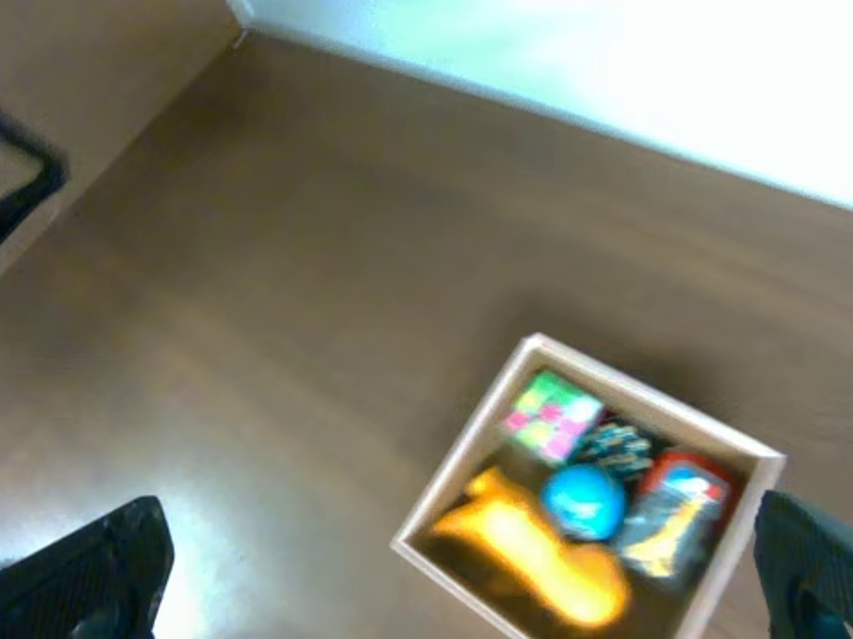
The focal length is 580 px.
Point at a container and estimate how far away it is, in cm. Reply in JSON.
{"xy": [470, 441], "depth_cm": 42.6}
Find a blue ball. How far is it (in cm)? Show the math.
Pixel: (581, 503)
Edges: (551, 476), (617, 526)
Span in pixels = √((617 − 551)² + (526 − 476)²) = 83 px
Actual span ≈ 5.9 cm
Depth = focal length × actual span / span in pixels = 580 × 5.9 / 83 = 41.2 cm
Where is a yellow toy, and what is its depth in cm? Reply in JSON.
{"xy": [534, 540], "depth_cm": 41.1}
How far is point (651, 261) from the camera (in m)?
0.569
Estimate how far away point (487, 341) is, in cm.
57.3
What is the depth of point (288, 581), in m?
0.512
